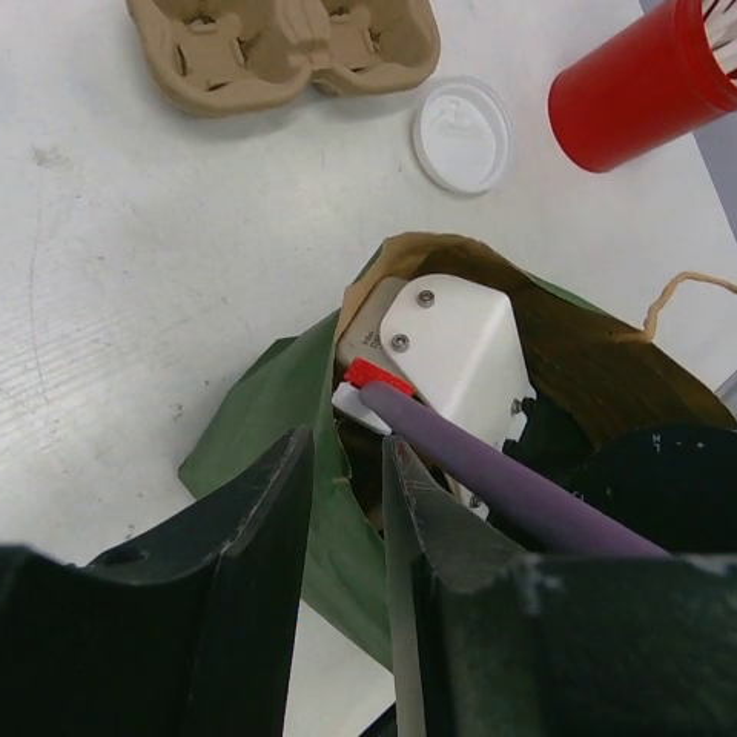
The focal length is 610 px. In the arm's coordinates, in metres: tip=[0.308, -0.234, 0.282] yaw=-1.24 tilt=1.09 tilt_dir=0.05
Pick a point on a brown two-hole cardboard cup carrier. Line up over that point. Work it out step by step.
Brown two-hole cardboard cup carrier: pixel (223, 57)
Going straight down, the gripper lands at: (166, 450)
Error right in the picture ~ 0.018 m
Error up in the picture ~ 0.264 m
Picture right, in the arm's axes = (cos(yaw), sin(yaw)) = (cos(-1.24), sin(-1.24)) = (0.325, -0.946)
Picture up, in the arm's axes = (-sin(yaw), cos(yaw)) = (0.946, 0.325)
Move = error right * picture right + error up * picture up = 0.018 * (0.325, -0.946) + 0.264 * (0.946, 0.325) = (0.256, 0.069) m
Goal = tip + move = (0.308, -0.234) + (0.256, 0.069) = (0.564, -0.165) m
Length of the move = sqrt(0.256**2 + 0.069**2) = 0.265 m
Lined up before moving (within 0.02 m)? 0.265 >= 0.02, so no
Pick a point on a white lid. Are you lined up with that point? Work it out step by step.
White lid: pixel (462, 129)
Going straight down, the gripper lands at: (166, 450)
Error right in the picture ~ 0.219 m
Error up in the picture ~ 0.268 m
Picture right, in the arm's axes = (cos(yaw), sin(yaw)) = (cos(-1.24), sin(-1.24)) = (0.325, -0.946)
Picture up, in the arm's axes = (-sin(yaw), cos(yaw)) = (0.946, 0.325)
Move = error right * picture right + error up * picture up = 0.219 * (0.325, -0.946) + 0.268 * (0.946, 0.325) = (0.325, -0.120) m
Goal = tip + move = (0.308, -0.234) + (0.325, -0.120) = (0.633, -0.354) m
Length of the move = sqrt(0.325**2 + (-0.120)**2) = 0.346 m
Lined up (within 0.02 m)? 0.346 >= 0.02, so no
